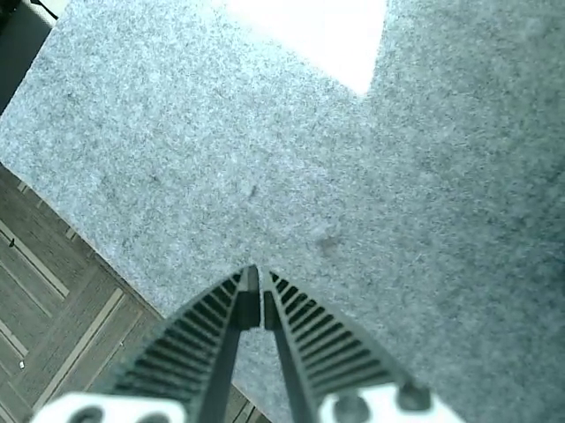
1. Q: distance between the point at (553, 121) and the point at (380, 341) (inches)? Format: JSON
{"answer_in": 6.7}
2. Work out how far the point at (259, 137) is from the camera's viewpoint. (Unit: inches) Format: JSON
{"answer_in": 11.3}
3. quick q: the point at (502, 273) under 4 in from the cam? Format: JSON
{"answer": false}
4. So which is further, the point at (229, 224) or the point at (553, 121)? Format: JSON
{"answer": "point at (229, 224)"}
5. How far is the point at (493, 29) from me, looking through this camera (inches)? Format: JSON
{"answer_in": 9.7}
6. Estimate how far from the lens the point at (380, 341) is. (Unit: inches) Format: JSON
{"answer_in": 10.2}
